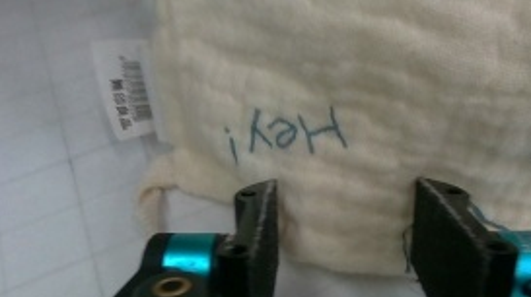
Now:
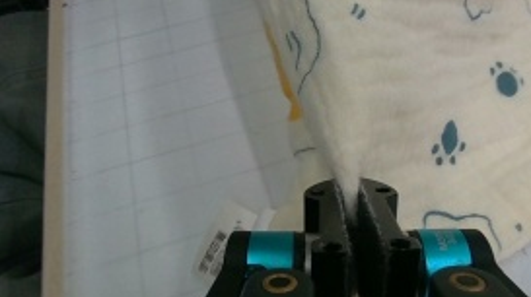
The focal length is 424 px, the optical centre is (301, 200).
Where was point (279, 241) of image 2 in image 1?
on the gripper
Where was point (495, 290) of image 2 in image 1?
on the gripper
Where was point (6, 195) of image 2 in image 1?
out of view
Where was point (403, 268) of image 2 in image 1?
on the gripper
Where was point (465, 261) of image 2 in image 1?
on the gripper
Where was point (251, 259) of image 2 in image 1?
on the gripper
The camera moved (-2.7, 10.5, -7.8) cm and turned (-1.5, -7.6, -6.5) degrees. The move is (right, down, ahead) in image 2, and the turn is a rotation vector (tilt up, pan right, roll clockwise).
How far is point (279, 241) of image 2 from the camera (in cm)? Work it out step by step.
In image 1: it moves with the camera, so can't triangulate
Depth ≈ 8.5 cm
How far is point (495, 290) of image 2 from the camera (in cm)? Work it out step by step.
In image 1: it moves with the camera, so can't triangulate
Depth ≈ 6.8 cm
